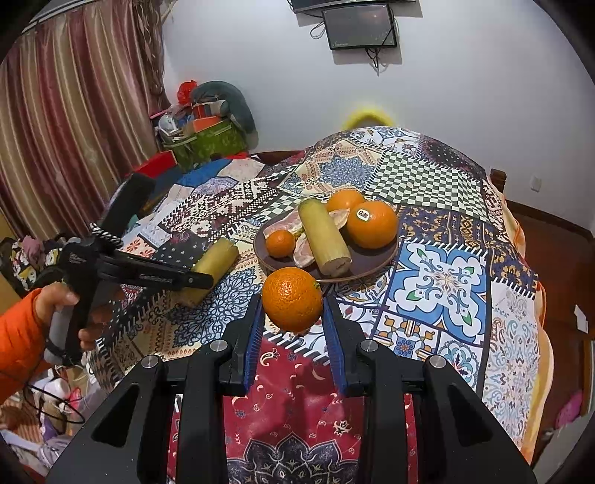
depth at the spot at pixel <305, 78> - 1193 mm.
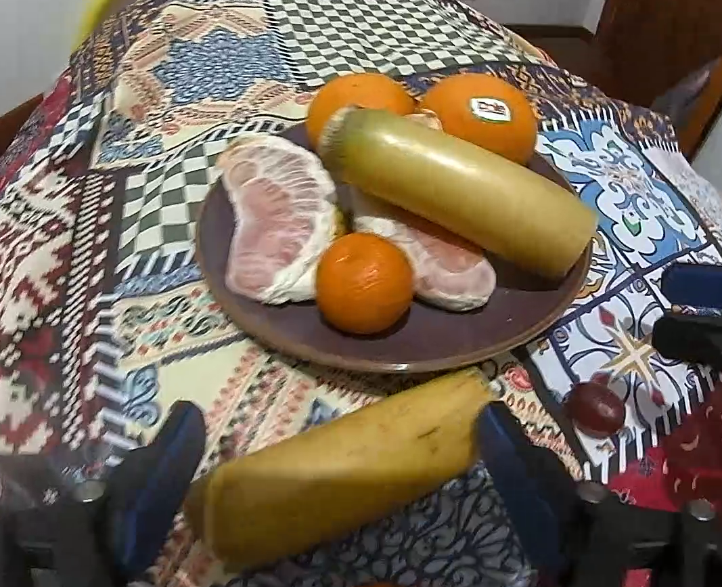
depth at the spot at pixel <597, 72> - 1530 mm.
